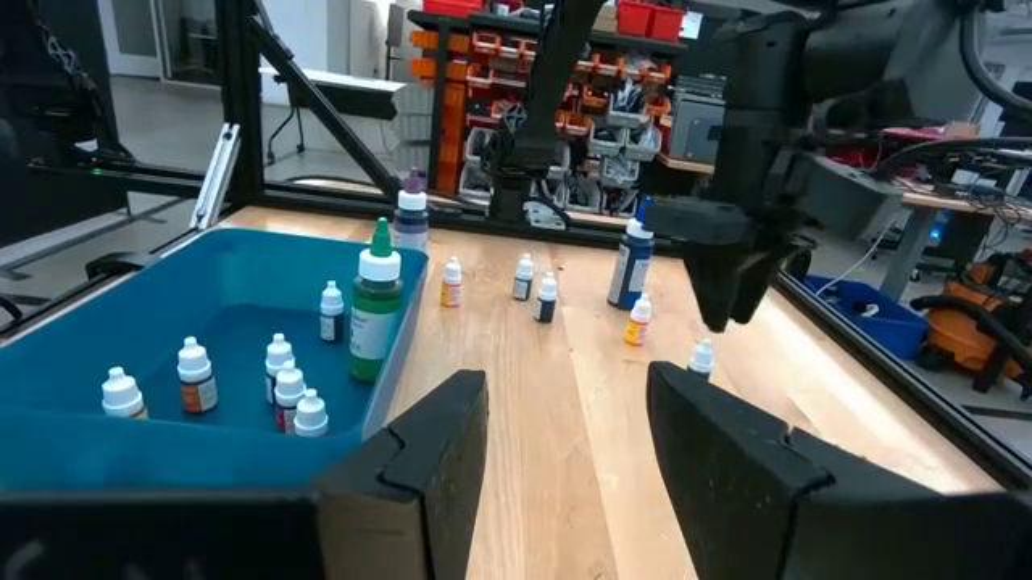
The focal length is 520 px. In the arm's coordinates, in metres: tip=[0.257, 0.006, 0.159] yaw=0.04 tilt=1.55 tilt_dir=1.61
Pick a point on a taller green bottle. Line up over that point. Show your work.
Taller green bottle: at (374, 311)
Spot straight below the gripper: below the image
Offset right in the image: about -0.096 m
Offset up in the image: about 0.226 m
Image right, in the arm's axes = (cos(yaw), sin(yaw)) = (cos(0.04), sin(0.04)) = (0.999, 0.040)
Image up, in the arm's axes = (-sin(yaw), cos(yaw)) = (-0.040, 0.999)
Move = offset right * image right + offset up * image up = -0.096 * (0.999, 0.040) + 0.226 * (-0.040, 0.999) = (-0.105, 0.222) m
New position = tip + move = (0.257, 0.006) + (-0.105, 0.222) = (0.152, 0.228) m
Length of the move = sqrt((-0.105)^2 + 0.222^2) = 0.246 m
Lined up before moving (within 0.02 m)? 0.246 >= 0.02, so no
